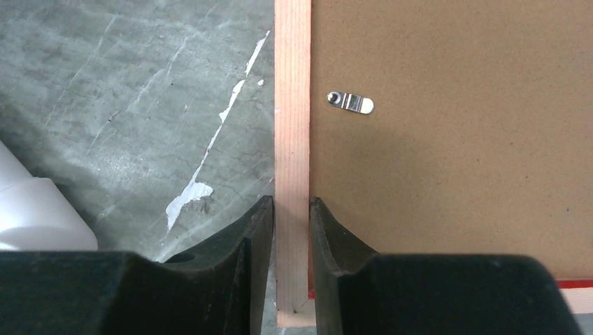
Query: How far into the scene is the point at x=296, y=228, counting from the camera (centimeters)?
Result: Approximately 14.4 centimeters.
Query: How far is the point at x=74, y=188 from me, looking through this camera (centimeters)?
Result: Its depth is about 15.3 centimeters.
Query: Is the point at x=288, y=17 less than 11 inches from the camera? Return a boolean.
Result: true
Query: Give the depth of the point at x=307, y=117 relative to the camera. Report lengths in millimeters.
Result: I'd say 138 millimeters.
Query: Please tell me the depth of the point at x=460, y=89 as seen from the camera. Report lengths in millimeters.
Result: The depth is 150 millimeters.
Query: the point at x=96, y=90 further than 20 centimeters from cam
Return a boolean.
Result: false
